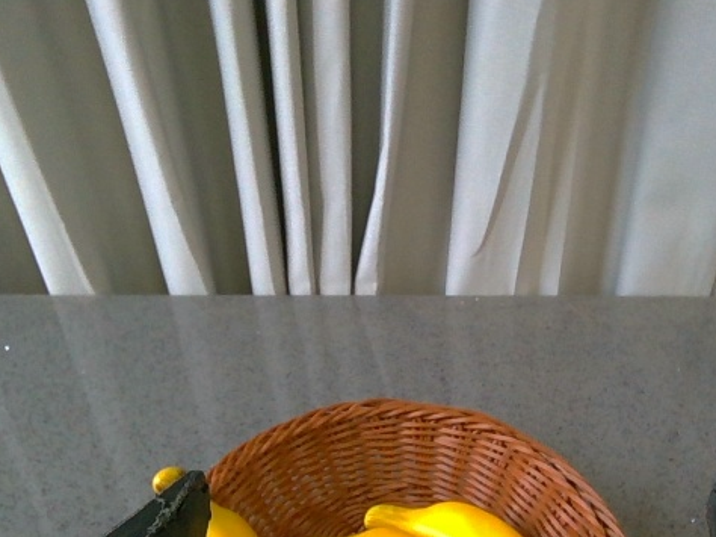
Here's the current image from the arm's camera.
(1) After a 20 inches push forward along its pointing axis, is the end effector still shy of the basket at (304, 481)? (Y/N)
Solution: N
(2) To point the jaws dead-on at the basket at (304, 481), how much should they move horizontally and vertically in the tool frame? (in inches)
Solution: left: 3.0 inches, then down: 7.4 inches
